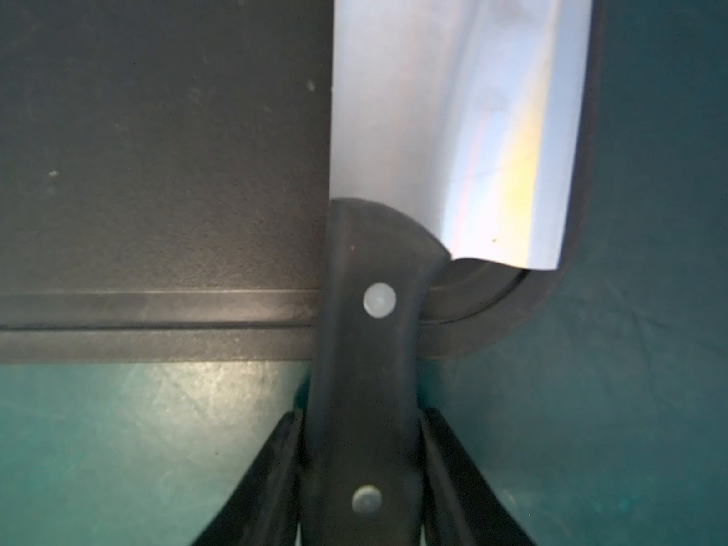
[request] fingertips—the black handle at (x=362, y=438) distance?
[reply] 1 inch, roughly.
